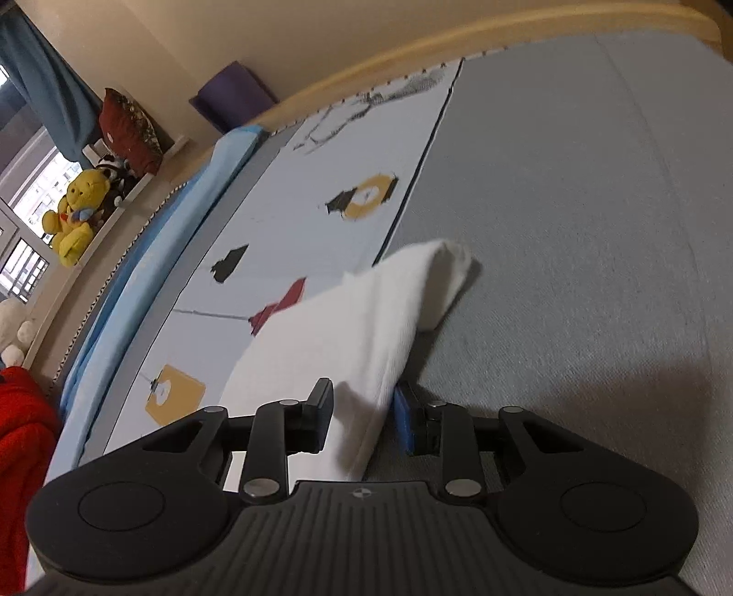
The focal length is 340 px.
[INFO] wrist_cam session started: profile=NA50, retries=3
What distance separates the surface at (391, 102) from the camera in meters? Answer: 0.417
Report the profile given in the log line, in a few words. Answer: Profile NA50
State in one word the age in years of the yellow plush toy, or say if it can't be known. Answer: Unknown
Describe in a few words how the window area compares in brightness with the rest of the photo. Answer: Much brighter, nearly washed out
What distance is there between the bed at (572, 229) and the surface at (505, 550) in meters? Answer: 0.177
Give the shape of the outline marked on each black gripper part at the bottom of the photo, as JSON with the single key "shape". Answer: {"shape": "oval"}
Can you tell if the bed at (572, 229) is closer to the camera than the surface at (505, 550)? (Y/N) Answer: N
